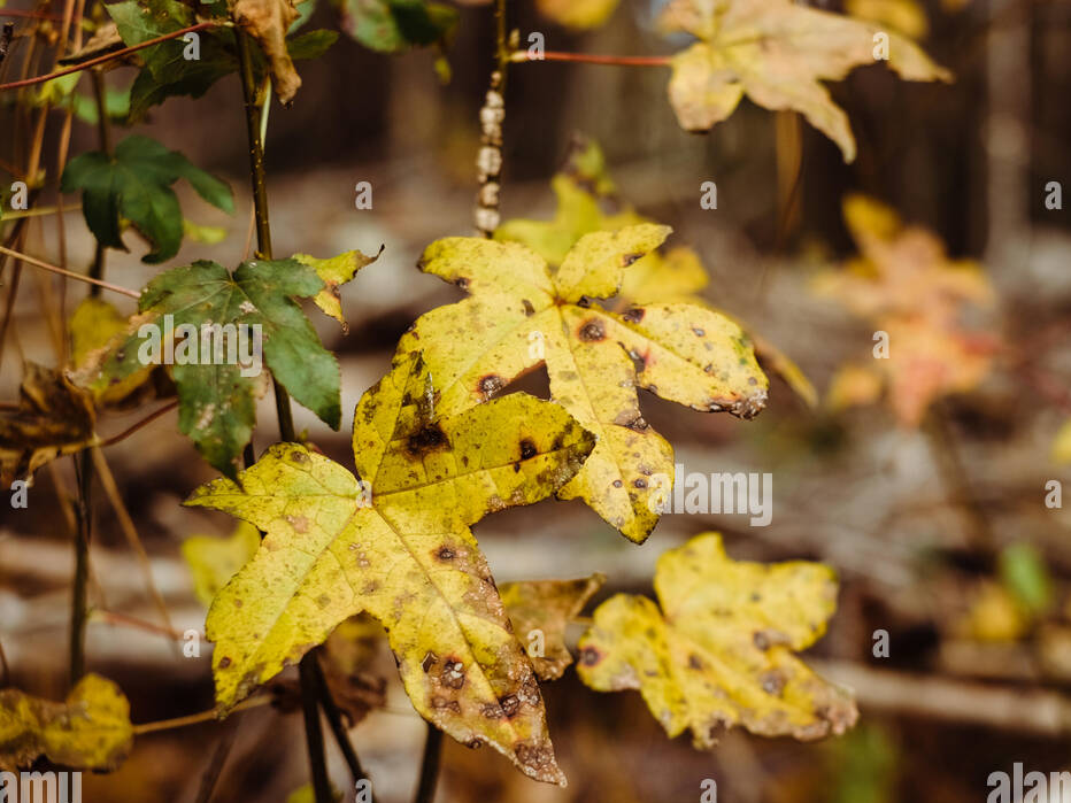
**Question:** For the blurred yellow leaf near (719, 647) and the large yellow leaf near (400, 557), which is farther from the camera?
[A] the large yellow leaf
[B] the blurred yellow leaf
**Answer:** B

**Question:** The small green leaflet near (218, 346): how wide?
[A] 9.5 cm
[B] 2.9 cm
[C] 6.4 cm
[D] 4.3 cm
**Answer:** C

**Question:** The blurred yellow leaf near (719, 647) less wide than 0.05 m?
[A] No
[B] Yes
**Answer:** A

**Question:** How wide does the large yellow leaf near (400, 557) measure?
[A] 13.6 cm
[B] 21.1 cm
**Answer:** A

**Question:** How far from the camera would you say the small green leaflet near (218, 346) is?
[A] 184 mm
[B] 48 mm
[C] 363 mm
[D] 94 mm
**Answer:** C

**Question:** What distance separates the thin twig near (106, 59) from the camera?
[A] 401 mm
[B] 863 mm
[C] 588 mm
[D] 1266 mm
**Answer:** A

